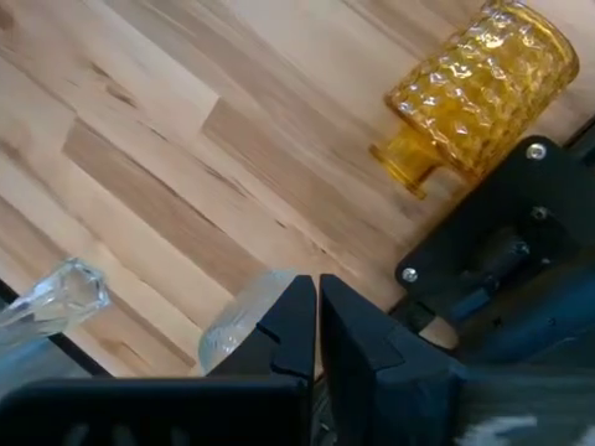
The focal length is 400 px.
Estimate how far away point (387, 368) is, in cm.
5.9
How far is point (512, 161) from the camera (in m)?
0.24
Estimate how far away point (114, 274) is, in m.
0.39
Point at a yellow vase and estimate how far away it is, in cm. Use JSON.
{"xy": [476, 92], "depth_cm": 19.6}
